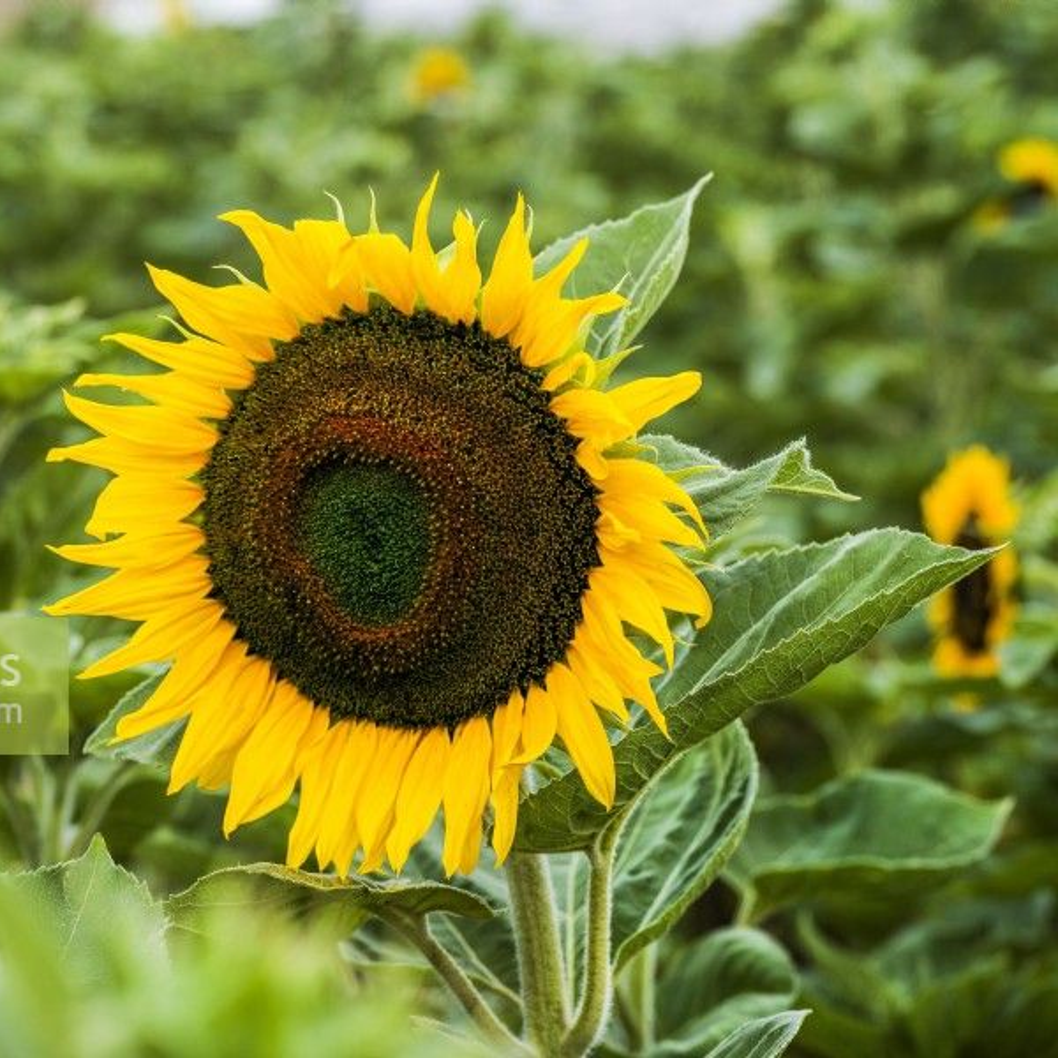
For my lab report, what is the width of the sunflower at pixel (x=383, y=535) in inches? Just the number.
7.7
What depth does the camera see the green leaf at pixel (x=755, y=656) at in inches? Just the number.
27.8
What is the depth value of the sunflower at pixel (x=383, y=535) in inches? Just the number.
30.7
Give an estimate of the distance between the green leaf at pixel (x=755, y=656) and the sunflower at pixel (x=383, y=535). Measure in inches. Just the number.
5.2
